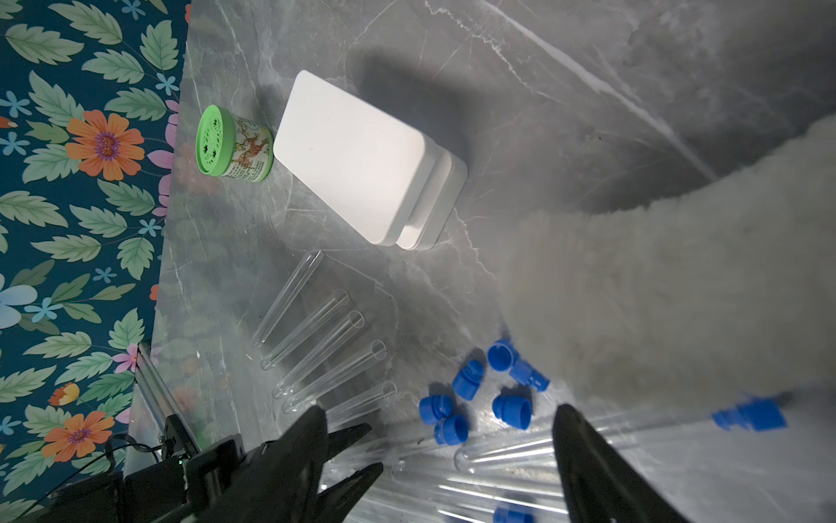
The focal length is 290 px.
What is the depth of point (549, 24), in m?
0.174
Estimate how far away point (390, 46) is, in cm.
24.3
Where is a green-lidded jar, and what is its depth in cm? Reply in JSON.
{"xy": [233, 142], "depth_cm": 29.7}
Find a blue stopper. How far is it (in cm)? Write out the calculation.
Position in the image: (436, 405)
Opposite edges: (420, 415), (451, 399)
Span in the image = sqrt((451 - 420)^2 + (415 - 399)^2) = 35 px
Physical span ≈ 2.4 cm
Depth = focal length * physical span / span in the image = 290 * 2.4 / 35 = 19.9 cm
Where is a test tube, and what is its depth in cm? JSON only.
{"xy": [372, 353], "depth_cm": 24.2}
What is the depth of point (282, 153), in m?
0.224
